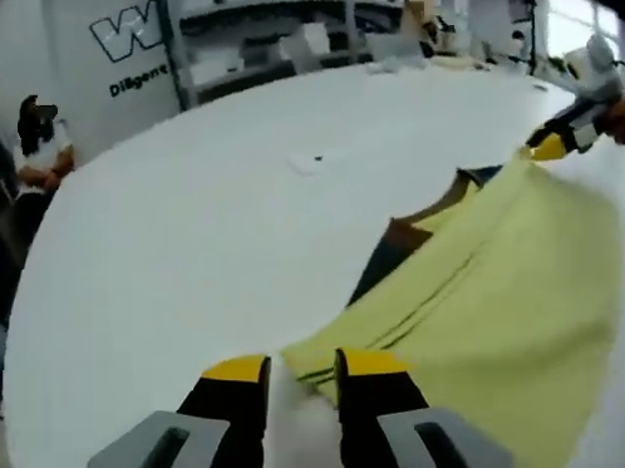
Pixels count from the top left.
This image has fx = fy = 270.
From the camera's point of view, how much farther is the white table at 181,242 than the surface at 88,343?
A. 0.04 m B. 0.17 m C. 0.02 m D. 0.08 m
D
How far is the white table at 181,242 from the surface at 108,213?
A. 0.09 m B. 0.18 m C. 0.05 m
B
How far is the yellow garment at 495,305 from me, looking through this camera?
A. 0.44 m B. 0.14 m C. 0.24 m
B
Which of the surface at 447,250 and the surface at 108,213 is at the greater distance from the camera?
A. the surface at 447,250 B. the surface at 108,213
B
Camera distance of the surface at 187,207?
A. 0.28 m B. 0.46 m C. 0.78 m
A
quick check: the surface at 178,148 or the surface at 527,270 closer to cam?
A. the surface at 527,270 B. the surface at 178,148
A
